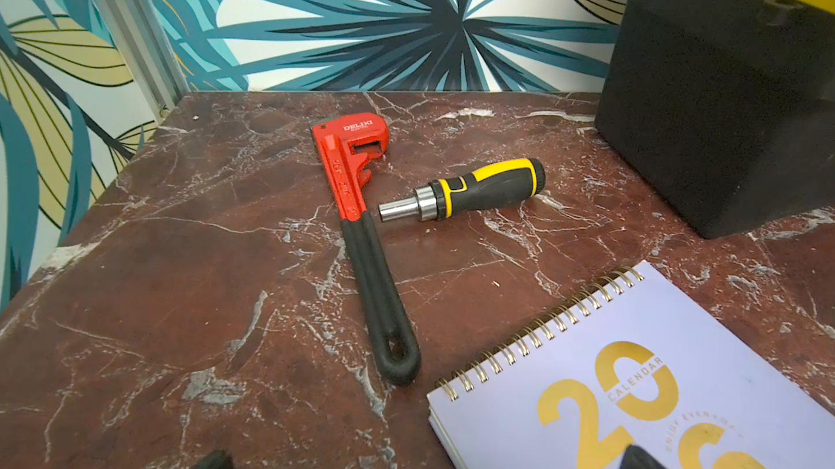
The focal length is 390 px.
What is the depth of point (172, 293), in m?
0.235
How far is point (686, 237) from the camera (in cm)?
25.9
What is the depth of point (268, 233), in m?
0.266
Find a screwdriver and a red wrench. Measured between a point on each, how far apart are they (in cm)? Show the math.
Screwdriver: at (477, 189), depth ≈ 26.0 cm
Red wrench: at (350, 187), depth ≈ 27.0 cm
Gap in the image plane ≈ 8.6 cm
Depth gap = 27.0 − 26.0 = 1.0 cm
Distance = √(gap in the image plane² + depth gap²) = √(8.6² + 1.0²) = 8.7 cm
